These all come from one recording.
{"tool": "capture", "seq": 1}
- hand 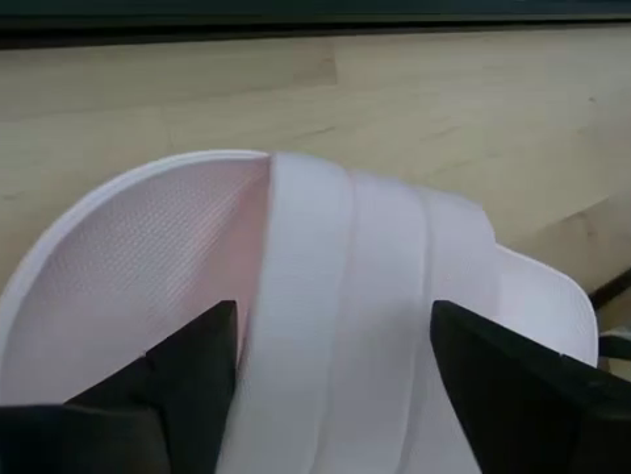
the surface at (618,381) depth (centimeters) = 6.9
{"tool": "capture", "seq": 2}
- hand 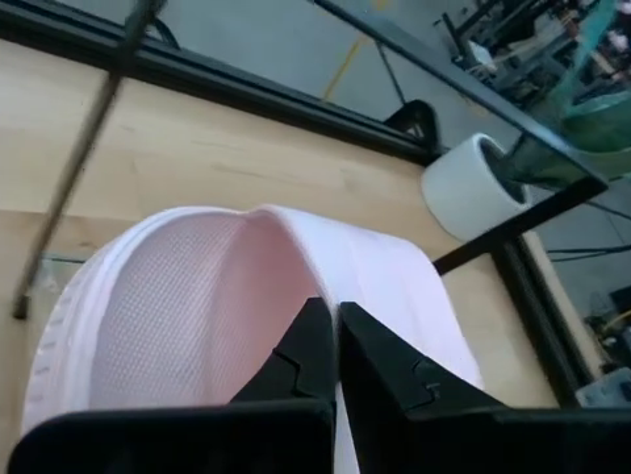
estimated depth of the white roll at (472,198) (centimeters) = 43.9
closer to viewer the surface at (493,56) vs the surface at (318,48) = surface at (318,48)
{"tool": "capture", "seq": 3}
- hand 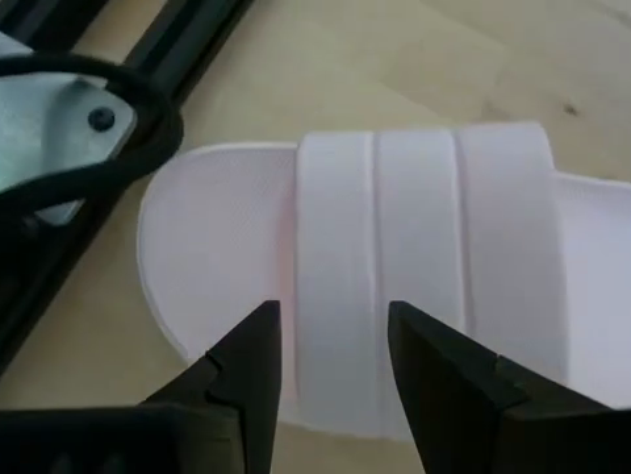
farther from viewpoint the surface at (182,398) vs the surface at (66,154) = surface at (66,154)
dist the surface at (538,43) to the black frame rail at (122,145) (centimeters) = 18.2
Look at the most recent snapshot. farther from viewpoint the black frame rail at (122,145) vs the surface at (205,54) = surface at (205,54)
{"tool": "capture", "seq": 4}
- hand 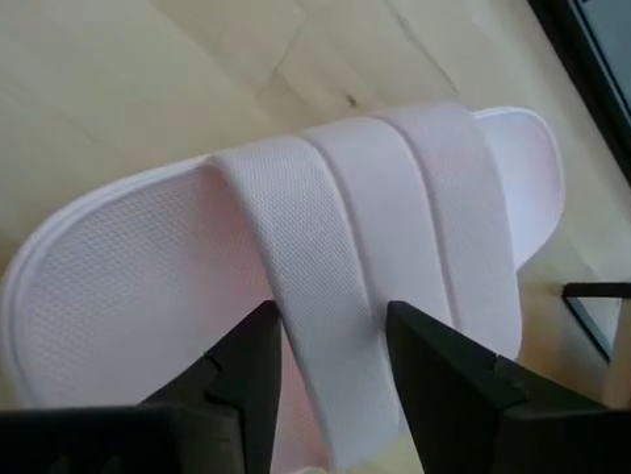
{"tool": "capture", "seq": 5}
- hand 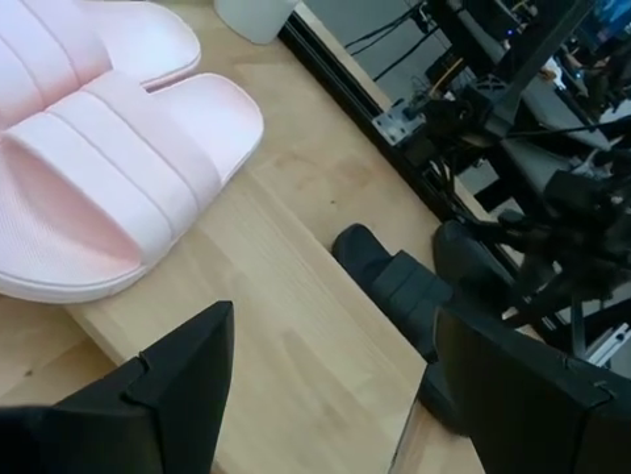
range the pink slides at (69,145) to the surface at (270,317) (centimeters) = 16.1
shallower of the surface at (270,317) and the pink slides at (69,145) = pink slides at (69,145)
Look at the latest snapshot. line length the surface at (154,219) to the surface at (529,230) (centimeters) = 40.7
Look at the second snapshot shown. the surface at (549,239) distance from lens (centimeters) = 325.0
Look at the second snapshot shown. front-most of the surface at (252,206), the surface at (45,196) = surface at (45,196)
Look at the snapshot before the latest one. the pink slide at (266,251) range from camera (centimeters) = 9.9
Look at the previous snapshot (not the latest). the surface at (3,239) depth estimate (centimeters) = 10.2
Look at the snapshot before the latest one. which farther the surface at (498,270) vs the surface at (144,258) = surface at (498,270)
